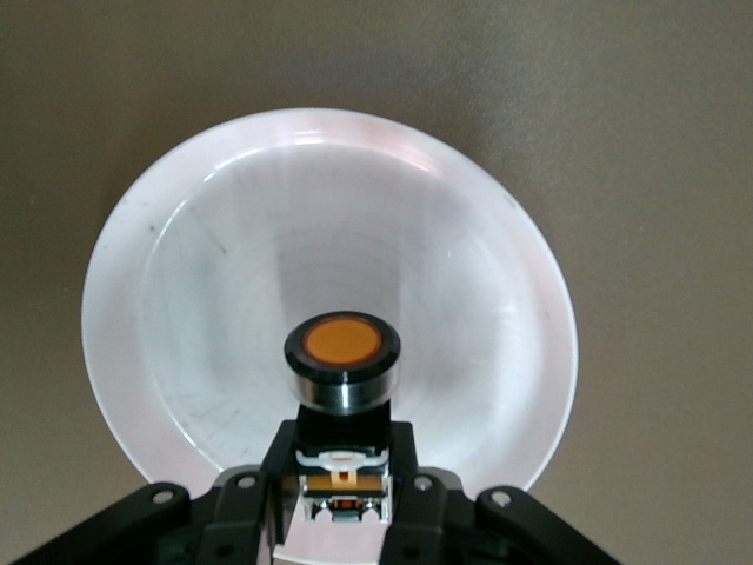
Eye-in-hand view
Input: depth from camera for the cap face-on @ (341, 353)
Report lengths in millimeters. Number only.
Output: 131
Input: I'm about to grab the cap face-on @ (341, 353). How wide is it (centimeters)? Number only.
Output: 3.0
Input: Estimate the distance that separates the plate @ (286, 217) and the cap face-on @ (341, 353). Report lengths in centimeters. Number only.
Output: 6.3
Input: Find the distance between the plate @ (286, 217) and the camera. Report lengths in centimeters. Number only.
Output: 16.8
